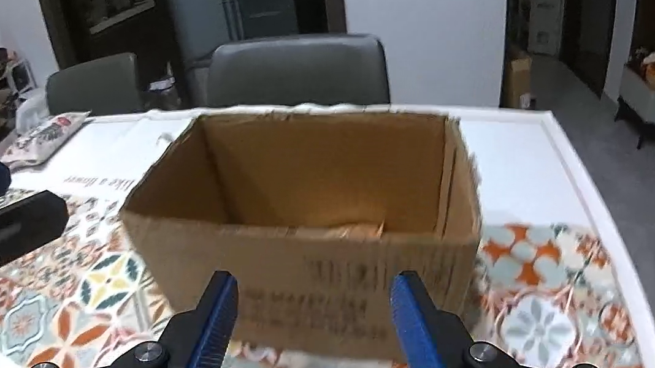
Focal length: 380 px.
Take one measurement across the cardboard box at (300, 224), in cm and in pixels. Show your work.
Physical size ≈ 19.9 cm
Edges: (292, 348), (308, 114)
Apparent size = √((308 - 292)² + (348 - 114)²) = 235 px
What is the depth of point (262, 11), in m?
1.477
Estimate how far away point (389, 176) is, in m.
0.344
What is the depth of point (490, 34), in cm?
122.3
